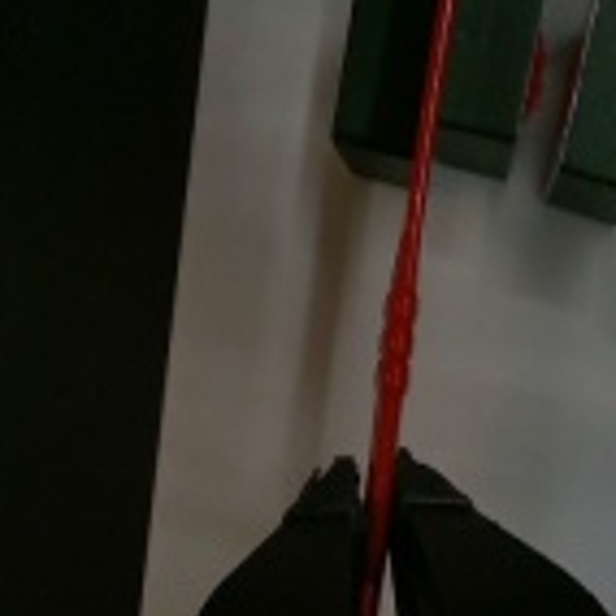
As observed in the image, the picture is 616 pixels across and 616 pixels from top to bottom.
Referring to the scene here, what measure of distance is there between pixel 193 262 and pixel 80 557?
0.266 ft

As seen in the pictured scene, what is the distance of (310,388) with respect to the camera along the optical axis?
201 mm

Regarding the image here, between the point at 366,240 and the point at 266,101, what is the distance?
4.4 centimetres

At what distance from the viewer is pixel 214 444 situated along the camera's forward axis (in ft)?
0.679

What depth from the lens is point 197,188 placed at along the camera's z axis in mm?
211

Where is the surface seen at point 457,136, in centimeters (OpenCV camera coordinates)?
(3.5, -3.0, 16.2)

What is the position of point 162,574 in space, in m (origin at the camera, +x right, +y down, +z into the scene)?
(-0.046, 0.063, 0.209)

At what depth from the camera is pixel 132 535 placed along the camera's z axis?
0.213 m

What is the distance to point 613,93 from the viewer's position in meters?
0.150

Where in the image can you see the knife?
(418,193)

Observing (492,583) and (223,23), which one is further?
(223,23)

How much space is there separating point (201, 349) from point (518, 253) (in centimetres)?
9.5

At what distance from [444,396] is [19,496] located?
141 millimetres

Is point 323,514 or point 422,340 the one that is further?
point 422,340

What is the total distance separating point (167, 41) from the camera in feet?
0.708

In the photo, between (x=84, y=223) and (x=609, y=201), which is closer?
(x=609, y=201)

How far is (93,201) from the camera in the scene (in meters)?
0.220

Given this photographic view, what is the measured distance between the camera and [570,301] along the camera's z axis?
18.5cm
